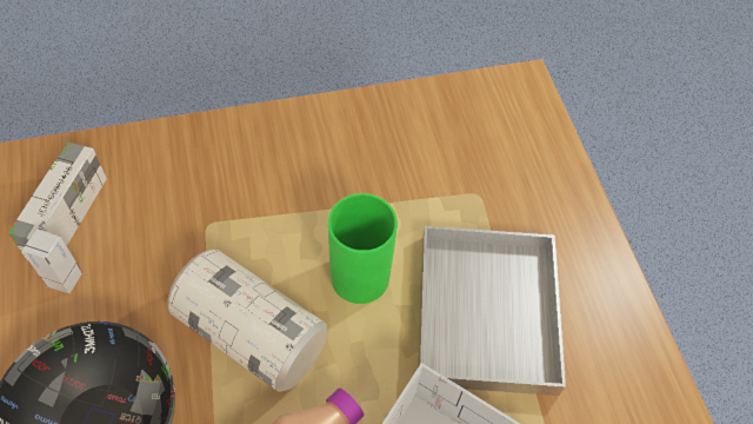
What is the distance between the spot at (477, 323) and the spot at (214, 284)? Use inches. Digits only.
9

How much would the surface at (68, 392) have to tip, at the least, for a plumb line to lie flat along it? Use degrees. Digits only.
53

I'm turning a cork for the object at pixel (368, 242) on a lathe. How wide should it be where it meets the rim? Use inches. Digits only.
2

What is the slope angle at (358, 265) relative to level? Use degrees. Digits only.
89

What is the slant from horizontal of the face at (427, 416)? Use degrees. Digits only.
0

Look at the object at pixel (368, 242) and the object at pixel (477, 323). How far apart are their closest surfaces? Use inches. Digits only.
1

